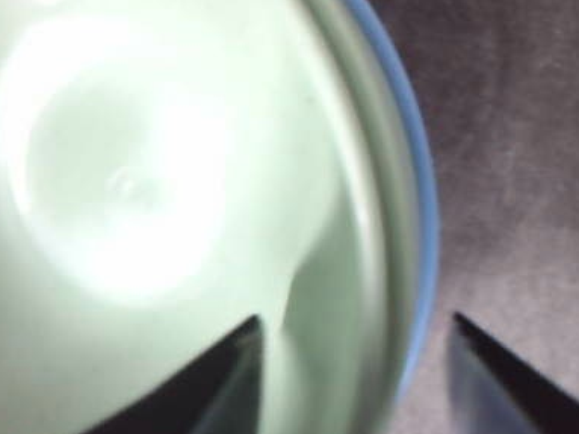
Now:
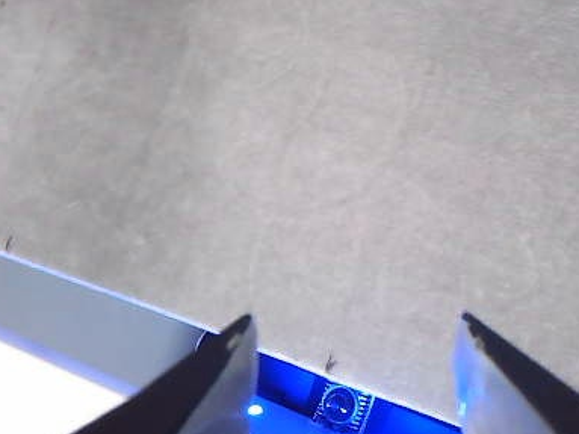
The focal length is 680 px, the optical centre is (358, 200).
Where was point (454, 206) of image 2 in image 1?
out of view
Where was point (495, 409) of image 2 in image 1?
on the gripper
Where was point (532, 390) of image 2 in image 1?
on the gripper
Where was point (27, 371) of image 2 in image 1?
out of view
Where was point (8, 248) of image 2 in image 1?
out of view
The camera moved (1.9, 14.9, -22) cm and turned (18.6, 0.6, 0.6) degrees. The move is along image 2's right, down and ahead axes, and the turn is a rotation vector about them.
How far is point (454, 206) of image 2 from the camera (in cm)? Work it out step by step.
In image 1: out of view, so can't triangulate
Estimated depth ≈ 35.5 cm
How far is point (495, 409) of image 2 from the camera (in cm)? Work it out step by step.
In image 1: it moves with the camera, so can't triangulate
Estimated depth ≈ 10.6 cm
